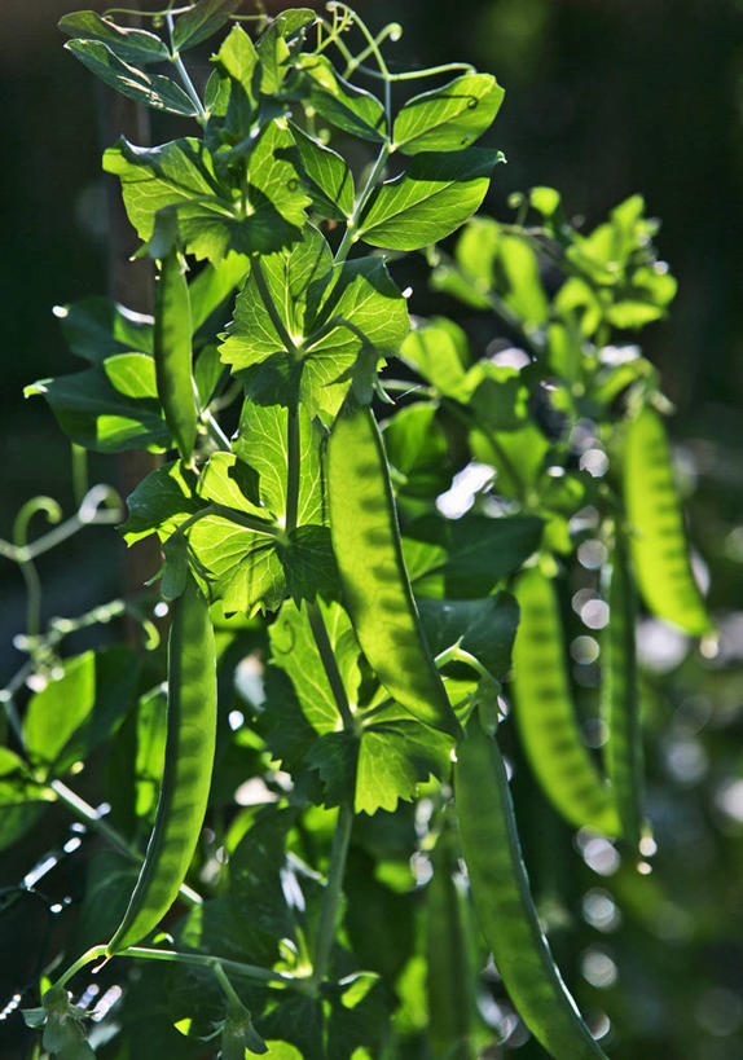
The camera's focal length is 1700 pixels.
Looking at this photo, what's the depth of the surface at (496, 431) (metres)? 0.506 m
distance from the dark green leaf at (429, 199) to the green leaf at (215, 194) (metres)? 0.052 m
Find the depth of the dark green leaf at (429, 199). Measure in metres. 0.390 m
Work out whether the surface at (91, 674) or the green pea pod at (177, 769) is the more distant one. the surface at (91, 674)
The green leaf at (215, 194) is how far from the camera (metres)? 0.369 m
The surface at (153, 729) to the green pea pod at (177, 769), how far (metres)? 0.087 m
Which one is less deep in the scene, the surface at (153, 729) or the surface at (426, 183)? the surface at (426, 183)
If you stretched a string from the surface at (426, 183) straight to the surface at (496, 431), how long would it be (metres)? 0.131 m
